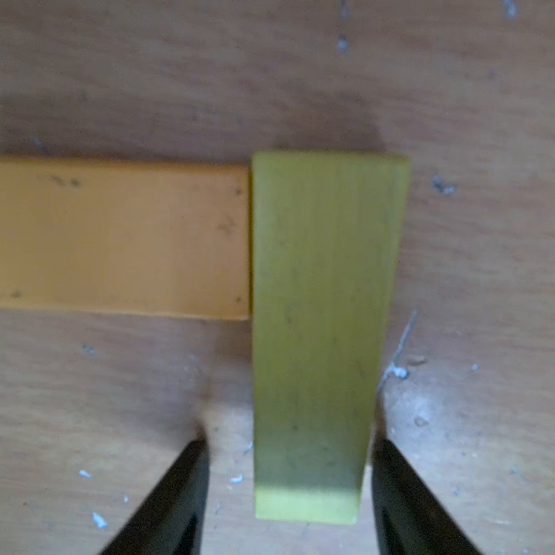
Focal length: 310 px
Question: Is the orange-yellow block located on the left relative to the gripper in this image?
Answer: yes

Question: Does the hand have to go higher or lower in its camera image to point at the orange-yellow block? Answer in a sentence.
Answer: It has to go up to point at the orange-yellow block.

